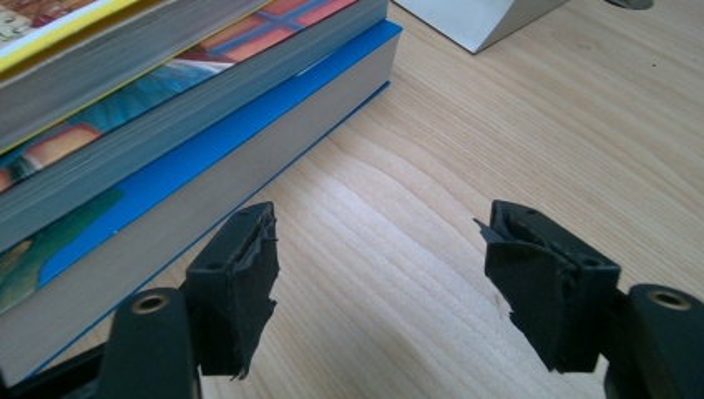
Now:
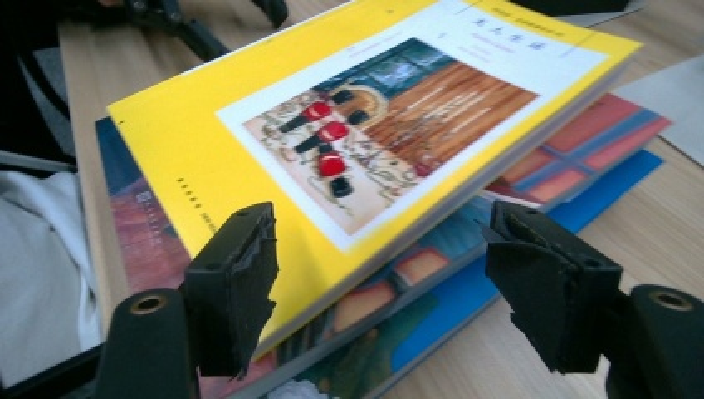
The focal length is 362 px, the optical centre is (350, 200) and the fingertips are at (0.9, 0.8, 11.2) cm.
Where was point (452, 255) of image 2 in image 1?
[107, 127]
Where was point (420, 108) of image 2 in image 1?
out of view
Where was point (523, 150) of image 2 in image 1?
[223, 12]
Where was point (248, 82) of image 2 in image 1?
out of view
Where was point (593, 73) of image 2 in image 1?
out of view
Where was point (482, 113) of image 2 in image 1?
out of view
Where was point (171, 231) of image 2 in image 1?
out of view
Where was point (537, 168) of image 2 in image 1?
[242, 32]
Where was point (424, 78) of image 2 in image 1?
out of view
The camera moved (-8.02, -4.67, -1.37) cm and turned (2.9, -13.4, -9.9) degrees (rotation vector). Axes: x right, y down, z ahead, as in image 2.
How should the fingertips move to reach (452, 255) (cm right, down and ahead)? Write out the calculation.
Match in image 1: (107, 127)
Lens distortion: small
Corrected for the turn = (107, 127) rotated by (-2.9, 13.4, 9.9) degrees = (228, 124)
Disparity in x = 228 - 452 = -224 px
Pixels from centre = 228 - 350 = -122 px
Depth = (focal length · move right - pixels from centre · move ahead) / disparity = (362 · (-8.02) - (-122) · (-1.37)) / (-224) = (-2903.24 - 167.14) / (-224) = -3070.38 / (-224) = 13.7 cm
Right of the camera = (x - centre x) · depth / focal length = (452 - 350) · 13.7 / 362 = 3.9 cm
Down from the camera = (y - centre y) · depth / focal length = (255 - 200) · 13.7 / 362 = 2.1 cm
From the fingertips = (right, down, depth) - fingertips = (3.9, 2.1, 13.7) - (0.9, 0.8, 11.2) = (3.0, 1.3, 2.5) cm
Between the fingers? no
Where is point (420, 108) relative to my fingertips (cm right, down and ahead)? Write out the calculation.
Match in image 1: out of view, so can't triangulate
Depth by eye ≈ 16.2 cm
Right of the camera = (x - centre x) · depth / focal length = (420 - 350) · 16.2 / 362 = 3.1 cm
Down from the camera = (y - centre y) · depth / focal length = (108 - 200) · 16.2 / 362 = -4.1 cm
From the fingertips = (right, down, depth) - fingertips = (3.1, -4.1, 16.2) - (0.9, 0.8, 11.2) = (2.2, -4.9, 5.0) cm
Between the fingers? no
